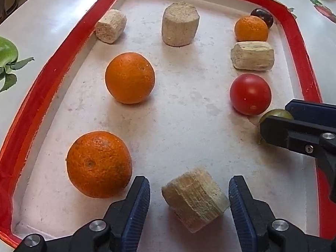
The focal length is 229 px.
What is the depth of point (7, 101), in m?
0.14
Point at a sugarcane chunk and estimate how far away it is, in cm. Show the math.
Position in the image: (195, 199)
Edge pixels: (174, 213), (217, 183)
Apparent size = √((217 - 174)² + (213 - 183)²) = 52 px
Real size ≈ 2.7 cm
Distance from the camera = focal length · real size / apparent size = 229 · 2.7 / 52 = 11.9 cm
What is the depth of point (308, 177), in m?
0.16
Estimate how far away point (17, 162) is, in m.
0.11
